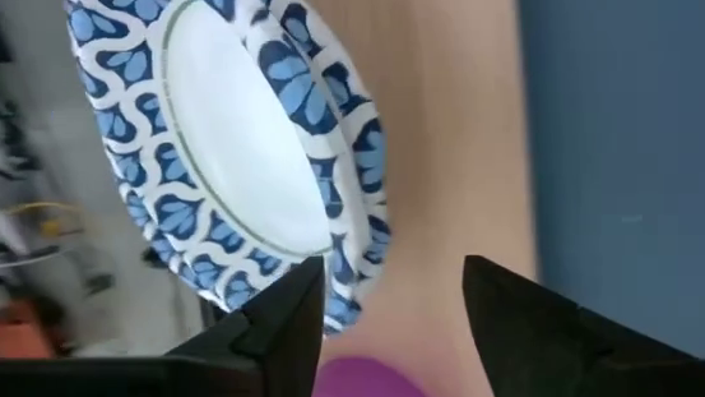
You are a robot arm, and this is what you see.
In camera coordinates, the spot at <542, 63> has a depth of 19.3 centimeters.
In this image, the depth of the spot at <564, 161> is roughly 20.4 centimeters.
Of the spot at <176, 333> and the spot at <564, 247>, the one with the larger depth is the spot at <176, 333>.
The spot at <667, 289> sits 20.1 centimeters from the camera.
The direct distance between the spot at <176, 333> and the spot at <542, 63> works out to 210.4 centimeters.
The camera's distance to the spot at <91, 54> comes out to 19.5 centimeters.
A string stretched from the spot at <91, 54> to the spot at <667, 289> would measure 30.2 centimeters.
